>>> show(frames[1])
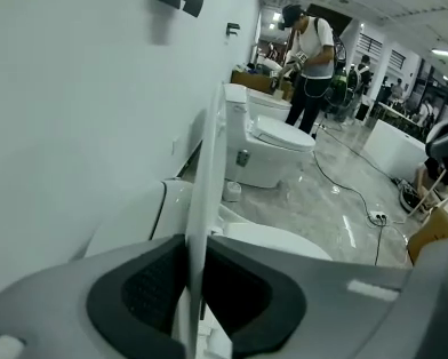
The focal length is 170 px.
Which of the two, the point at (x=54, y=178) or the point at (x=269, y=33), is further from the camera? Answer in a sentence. I think the point at (x=269, y=33).
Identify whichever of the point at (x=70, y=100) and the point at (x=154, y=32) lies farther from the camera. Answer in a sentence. I'd go with the point at (x=154, y=32).
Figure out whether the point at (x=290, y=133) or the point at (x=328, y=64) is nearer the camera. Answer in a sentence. The point at (x=290, y=133) is nearer the lens.
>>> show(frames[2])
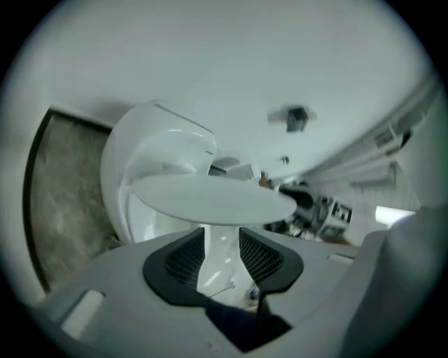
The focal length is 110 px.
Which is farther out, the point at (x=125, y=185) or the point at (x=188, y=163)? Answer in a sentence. That's the point at (x=188, y=163).
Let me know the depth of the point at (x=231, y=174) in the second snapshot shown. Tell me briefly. 121.5cm from the camera.
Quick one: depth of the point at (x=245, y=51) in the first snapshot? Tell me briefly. About 252.9cm.
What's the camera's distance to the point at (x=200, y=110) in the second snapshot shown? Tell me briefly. Roughly 51.1cm.
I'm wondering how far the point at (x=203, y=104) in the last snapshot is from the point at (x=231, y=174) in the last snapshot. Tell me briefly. Roughly 83.3cm.
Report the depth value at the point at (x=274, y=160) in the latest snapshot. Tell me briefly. Maybe 159.5cm.
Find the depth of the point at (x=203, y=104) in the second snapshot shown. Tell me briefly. About 47.8cm.
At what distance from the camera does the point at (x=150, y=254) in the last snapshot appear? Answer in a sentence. It's roughly 5.6cm from the lens.
